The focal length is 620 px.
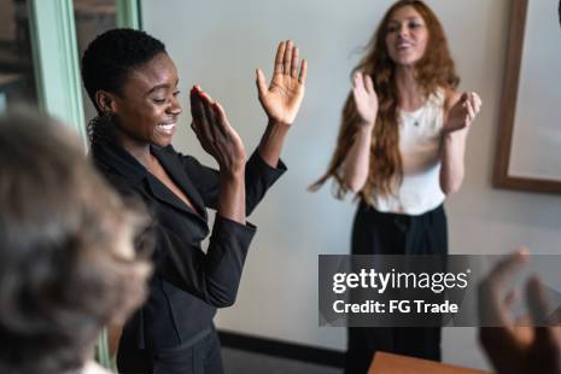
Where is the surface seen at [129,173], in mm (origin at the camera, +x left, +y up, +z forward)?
(344, 32, 1394)

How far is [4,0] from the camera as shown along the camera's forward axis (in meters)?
2.50

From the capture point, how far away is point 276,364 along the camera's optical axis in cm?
293

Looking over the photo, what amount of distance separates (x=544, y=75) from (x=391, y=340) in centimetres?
114

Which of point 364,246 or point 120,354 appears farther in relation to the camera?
point 364,246

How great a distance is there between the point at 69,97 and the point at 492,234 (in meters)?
1.75

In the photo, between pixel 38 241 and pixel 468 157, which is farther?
pixel 468 157

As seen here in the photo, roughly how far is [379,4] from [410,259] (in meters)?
0.97

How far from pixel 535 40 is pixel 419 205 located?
0.71 metres

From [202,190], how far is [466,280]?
134 centimetres

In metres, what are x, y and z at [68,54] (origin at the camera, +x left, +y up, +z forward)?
(0.79, 0.49, 2.27)

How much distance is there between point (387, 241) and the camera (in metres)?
2.26

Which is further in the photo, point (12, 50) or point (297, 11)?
point (12, 50)

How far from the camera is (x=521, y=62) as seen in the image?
7.42 ft

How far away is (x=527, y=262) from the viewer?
0.71m

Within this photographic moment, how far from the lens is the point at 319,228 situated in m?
2.72

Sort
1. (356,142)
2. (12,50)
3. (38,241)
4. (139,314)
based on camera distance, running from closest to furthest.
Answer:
1. (38,241)
2. (139,314)
3. (356,142)
4. (12,50)

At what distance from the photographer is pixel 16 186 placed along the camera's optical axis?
531 millimetres

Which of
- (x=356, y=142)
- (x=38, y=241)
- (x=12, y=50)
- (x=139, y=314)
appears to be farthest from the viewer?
(x=12, y=50)

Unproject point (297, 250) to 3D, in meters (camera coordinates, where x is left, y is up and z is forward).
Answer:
(-0.08, -0.29, 2.80)

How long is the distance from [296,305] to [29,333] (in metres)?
2.41

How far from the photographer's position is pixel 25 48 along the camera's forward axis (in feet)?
7.64

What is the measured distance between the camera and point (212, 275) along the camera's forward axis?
1.26 meters
